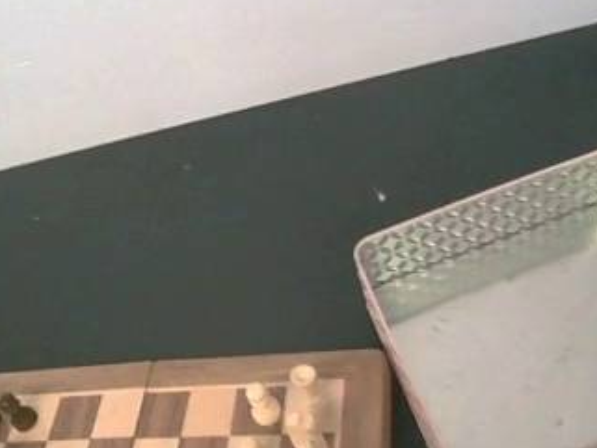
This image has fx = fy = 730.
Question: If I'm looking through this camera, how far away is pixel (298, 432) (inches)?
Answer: 13.7 in

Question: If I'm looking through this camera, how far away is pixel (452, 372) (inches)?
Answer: 16.2 in

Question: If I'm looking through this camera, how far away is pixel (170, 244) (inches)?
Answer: 21.8 in

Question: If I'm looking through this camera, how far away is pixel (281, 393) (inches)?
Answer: 15.8 in

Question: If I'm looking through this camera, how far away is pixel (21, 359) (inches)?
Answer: 19.9 in

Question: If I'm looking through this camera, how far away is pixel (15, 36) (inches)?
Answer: 25.1 in

